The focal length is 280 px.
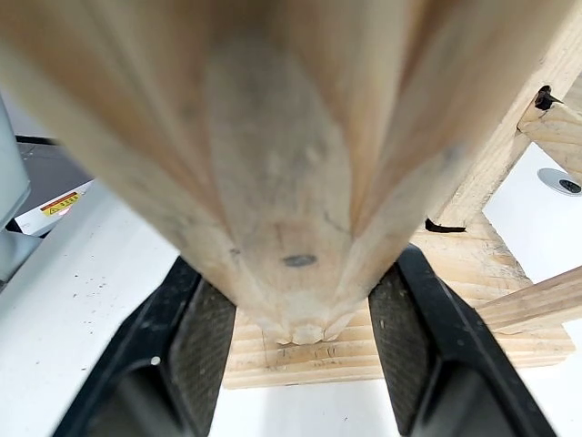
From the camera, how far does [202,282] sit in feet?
0.208

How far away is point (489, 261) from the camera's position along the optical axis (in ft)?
0.758

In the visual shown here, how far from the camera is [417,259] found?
0.069 metres

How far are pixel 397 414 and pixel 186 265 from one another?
63 millimetres

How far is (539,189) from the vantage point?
1.078ft

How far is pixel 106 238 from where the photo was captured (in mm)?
246

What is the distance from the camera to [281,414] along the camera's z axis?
0.160 m

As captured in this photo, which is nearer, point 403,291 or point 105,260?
point 403,291

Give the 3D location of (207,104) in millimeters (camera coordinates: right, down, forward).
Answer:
(-13, -18, 40)

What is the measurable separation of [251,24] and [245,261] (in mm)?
42

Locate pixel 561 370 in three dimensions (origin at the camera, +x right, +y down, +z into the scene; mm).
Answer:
(186, 98, 188)

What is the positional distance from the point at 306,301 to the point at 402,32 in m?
0.060

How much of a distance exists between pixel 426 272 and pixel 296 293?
3.2 cm

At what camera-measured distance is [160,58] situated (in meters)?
0.036

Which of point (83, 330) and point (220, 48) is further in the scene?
point (83, 330)

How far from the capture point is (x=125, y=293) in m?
0.212

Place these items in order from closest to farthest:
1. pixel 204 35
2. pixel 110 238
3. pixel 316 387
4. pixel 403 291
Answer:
pixel 204 35 < pixel 403 291 < pixel 316 387 < pixel 110 238

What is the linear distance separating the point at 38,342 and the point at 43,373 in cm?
2.4

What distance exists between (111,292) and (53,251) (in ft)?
0.243

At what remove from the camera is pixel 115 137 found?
43 millimetres

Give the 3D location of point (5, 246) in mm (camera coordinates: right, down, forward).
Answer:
(-224, 13, 211)

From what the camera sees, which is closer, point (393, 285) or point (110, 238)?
point (393, 285)

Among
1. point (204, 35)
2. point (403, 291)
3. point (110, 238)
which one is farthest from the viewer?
point (110, 238)
